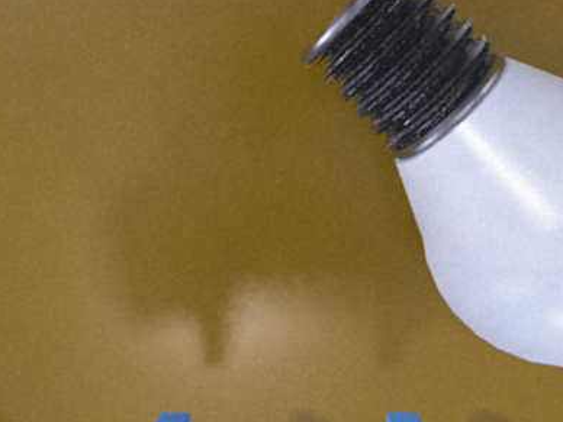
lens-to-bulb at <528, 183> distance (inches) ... 4.0
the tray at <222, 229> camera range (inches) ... 5.9
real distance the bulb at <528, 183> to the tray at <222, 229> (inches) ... 2.7
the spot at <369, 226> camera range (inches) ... 5.8
